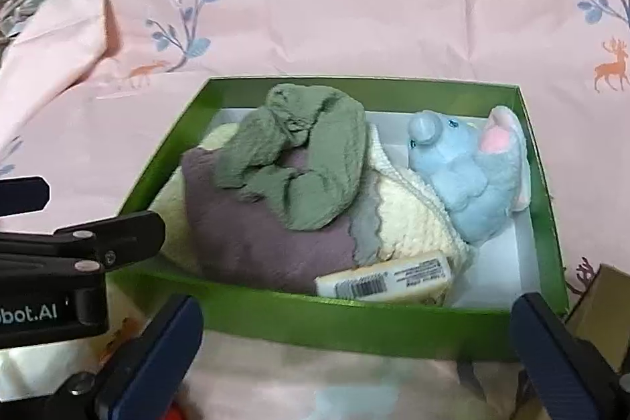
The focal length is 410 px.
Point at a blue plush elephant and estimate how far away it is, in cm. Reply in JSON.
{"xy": [476, 168], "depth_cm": 25.1}
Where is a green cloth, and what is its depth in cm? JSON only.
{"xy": [319, 116], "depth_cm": 25.3}
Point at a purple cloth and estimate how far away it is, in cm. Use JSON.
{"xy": [242, 244], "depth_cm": 23.5}
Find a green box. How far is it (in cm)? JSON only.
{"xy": [342, 325], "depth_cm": 20.5}
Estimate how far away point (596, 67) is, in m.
0.41
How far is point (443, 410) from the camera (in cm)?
20.7
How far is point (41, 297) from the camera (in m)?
0.08
